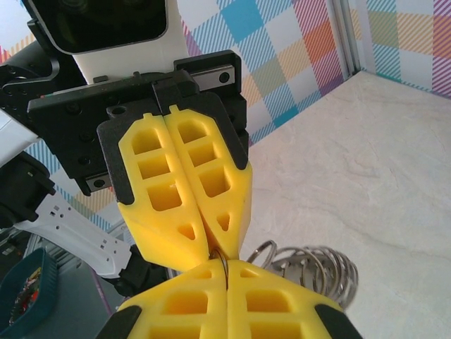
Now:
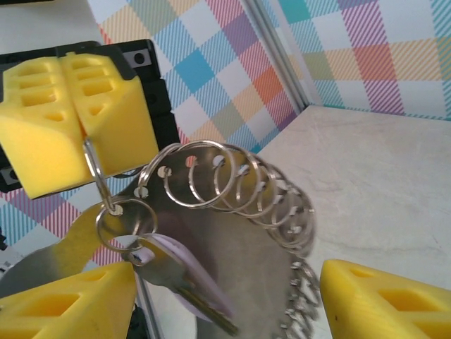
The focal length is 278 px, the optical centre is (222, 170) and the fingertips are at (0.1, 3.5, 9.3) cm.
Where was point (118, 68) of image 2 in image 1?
[227, 144]
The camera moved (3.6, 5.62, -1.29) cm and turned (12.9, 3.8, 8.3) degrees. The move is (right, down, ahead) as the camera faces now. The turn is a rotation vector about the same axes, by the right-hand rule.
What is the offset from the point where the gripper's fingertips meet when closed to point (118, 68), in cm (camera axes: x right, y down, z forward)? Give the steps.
Match in image 1: (227, 144)
Lens distortion: small
With the camera's turn undone = (227, 144) rotated by (-12.9, -3.8, -8.3) degrees = (209, 208)
Disparity in y = 208 − 68 = 140 px
Pixels from centre = 208 − 170 = 38 px
Depth = (focal length × move down − pixels from centre × move ahead) / disparity = (278 × 5.62 − 38 × (-1.29)) / 140 = (1562.36 − (-49.02)) / 140 = 1611.38 / 140 = 11.5 cm
Right of the camera = (x − centre x) × depth / focal length = (118 − 222) × 11.5 / 278 = -4.3 cm
Down from the camera = (y − centre y) × depth / focal length = (68 − 170) × 11.5 / 278 = -4.2 cm
Offset = (right, down, depth) − fingertips = (-4.3, -4.2, 11.5) − (0.1, 3.5, 9.3) = (-4.4, -7.7, 2.2) cm
Would the fingertips close on that exact spot? no
